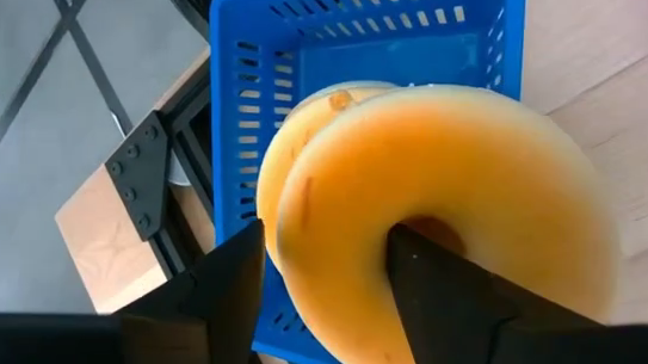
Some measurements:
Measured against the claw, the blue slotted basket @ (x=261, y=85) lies left.
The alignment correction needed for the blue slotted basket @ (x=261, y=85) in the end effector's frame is 23 mm left and 31 mm up.
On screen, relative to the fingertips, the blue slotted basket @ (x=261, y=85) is higher.
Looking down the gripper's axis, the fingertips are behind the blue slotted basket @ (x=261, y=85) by 91 mm.
